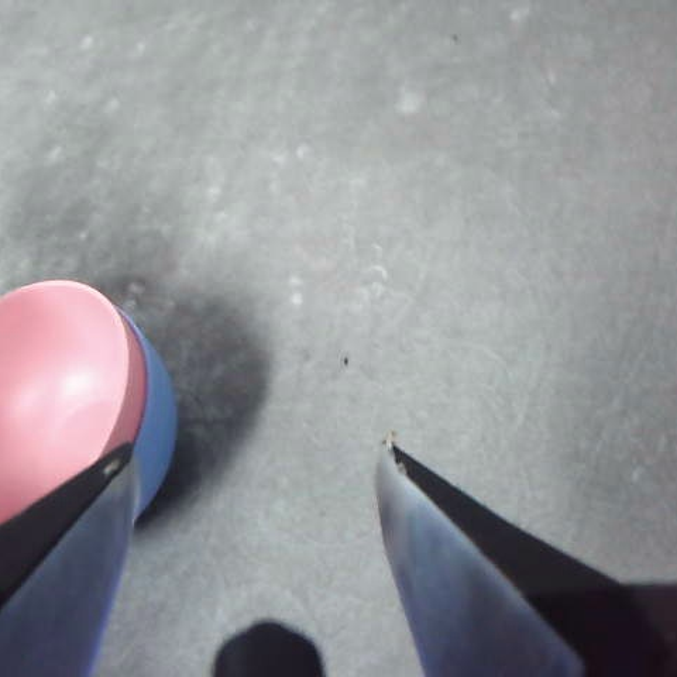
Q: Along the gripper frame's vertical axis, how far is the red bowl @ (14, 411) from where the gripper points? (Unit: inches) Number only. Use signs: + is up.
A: -4.4
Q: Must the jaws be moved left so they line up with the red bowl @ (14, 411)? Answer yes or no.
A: Yes
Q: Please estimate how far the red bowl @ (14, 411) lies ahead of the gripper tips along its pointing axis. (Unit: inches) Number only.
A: 9.2
